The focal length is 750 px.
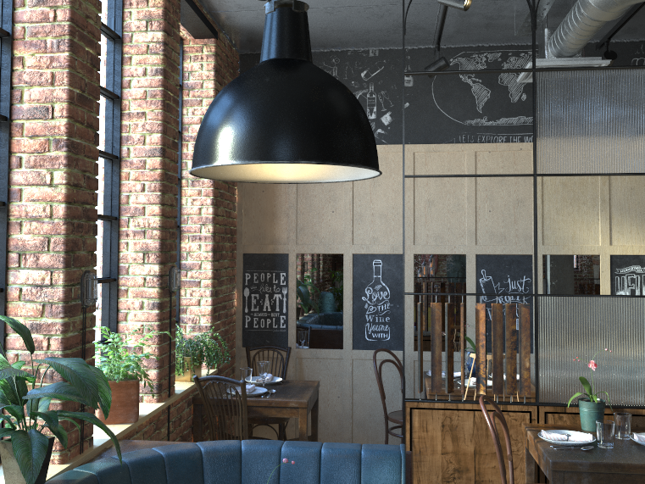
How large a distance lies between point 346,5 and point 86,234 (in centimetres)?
272

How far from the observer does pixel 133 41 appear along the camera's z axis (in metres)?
4.17

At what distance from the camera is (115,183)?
163 inches

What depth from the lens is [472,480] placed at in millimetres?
4193

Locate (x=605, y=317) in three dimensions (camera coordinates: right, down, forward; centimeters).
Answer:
(154, 41, 416)

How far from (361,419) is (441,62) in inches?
111

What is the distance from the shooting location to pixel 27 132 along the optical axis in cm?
293

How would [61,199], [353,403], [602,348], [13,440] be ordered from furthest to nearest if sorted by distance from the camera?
1. [353,403]
2. [602,348]
3. [61,199]
4. [13,440]

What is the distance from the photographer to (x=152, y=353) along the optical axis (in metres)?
4.12

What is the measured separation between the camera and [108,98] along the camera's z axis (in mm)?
4072

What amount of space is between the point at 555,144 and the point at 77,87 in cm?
260

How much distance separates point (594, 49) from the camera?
5.90 m

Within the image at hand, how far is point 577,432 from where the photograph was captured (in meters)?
3.87

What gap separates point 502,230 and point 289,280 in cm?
173

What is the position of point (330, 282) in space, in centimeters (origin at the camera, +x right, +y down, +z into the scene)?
(6, 33, 605)

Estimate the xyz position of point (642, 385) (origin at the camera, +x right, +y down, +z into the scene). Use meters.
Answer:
(1.73, 0.77, 4.14)

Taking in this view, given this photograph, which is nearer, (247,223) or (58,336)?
(58,336)

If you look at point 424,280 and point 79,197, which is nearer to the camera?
point 79,197

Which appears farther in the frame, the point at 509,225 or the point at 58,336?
the point at 509,225

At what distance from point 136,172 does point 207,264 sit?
4.37 ft

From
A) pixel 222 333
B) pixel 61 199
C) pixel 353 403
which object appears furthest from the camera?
pixel 353 403

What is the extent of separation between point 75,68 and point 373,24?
116 inches

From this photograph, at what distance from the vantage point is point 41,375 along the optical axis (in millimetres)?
2910
